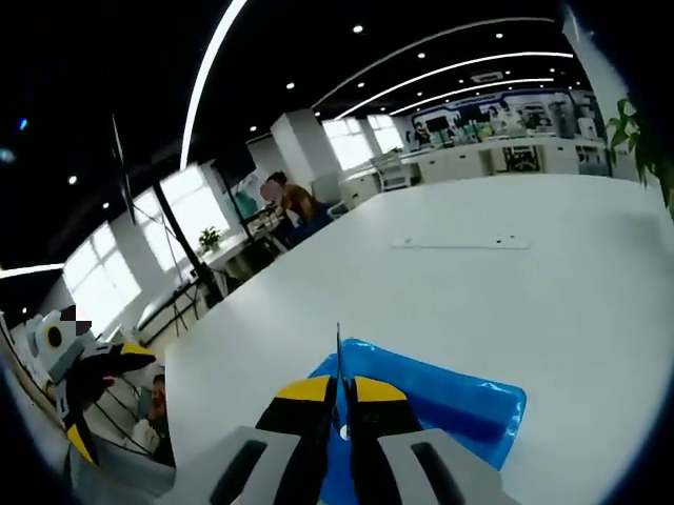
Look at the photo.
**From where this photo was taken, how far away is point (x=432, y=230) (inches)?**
Somewhere near 18.3 in.

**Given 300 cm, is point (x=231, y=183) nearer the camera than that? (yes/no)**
Yes

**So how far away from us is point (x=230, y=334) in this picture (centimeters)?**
It's 42.8 cm away.

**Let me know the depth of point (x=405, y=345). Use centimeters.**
Roughly 23.4 cm from the viewpoint.

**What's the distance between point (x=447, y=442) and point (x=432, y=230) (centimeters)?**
About 47.5 cm, straight-line.

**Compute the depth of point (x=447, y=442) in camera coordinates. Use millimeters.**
The camera is 46 mm from point (x=447, y=442).

